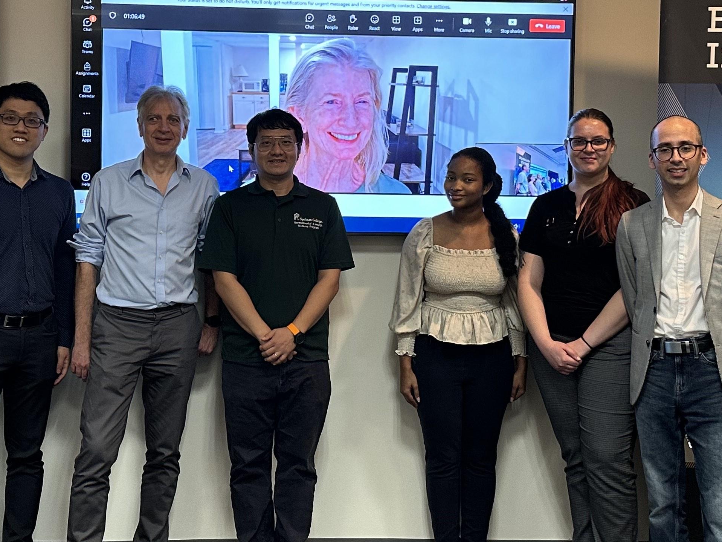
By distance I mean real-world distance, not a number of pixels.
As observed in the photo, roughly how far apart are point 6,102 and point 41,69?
0.46 m

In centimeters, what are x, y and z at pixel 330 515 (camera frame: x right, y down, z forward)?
(-11, 91, 416)

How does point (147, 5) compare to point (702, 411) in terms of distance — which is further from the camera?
point (147, 5)

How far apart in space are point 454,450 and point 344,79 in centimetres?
138

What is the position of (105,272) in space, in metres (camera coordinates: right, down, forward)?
(-0.86, 0.00, 3.67)

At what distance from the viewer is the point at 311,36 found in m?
3.93

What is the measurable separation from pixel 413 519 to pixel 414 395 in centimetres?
54

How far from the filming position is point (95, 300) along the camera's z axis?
12.3 feet

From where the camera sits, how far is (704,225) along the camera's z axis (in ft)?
10.5

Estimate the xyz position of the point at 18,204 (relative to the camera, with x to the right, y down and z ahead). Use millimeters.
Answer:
(-1125, -218, 3562)

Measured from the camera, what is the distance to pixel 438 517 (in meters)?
3.92

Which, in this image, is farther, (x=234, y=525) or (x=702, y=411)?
(x=234, y=525)

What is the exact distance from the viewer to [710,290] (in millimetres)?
3159

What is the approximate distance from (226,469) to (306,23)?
168cm

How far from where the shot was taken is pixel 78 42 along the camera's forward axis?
12.7 feet

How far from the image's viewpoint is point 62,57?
3.93 m

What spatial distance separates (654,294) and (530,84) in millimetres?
1088

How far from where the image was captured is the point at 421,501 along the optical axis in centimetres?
417

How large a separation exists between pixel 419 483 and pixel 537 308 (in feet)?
3.07

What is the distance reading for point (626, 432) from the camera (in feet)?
11.7

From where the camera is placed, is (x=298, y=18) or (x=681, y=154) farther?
(x=298, y=18)
